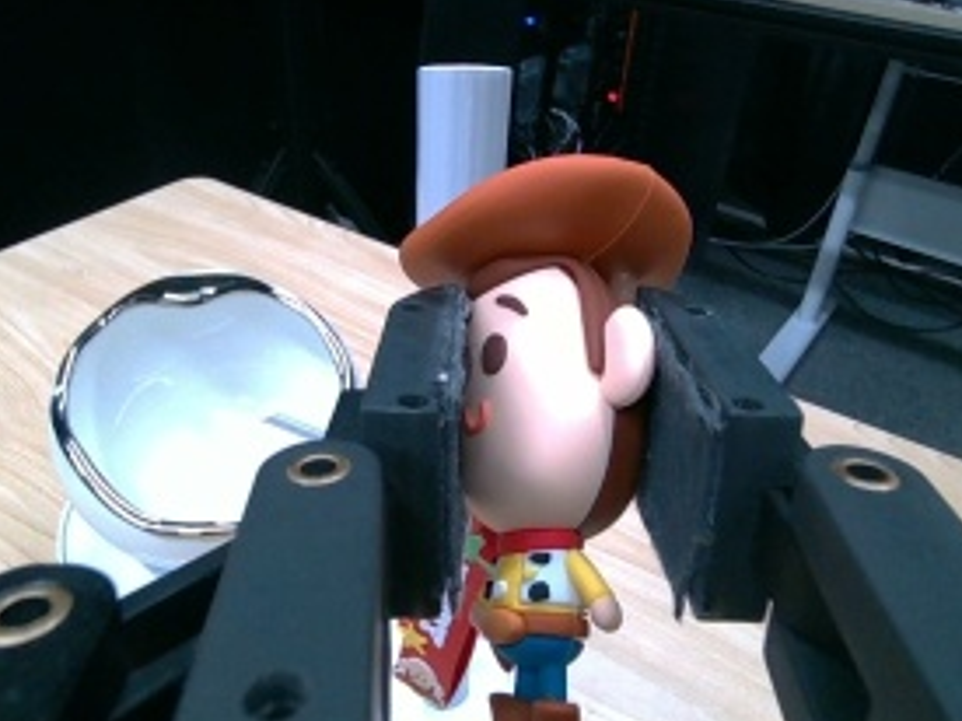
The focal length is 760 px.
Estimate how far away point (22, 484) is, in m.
0.401
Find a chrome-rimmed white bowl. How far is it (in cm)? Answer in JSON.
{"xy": [204, 372], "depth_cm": 37.6}
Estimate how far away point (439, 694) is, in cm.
29.1
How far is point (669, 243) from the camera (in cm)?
10.3
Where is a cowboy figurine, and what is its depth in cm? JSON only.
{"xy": [564, 232], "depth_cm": 10.0}
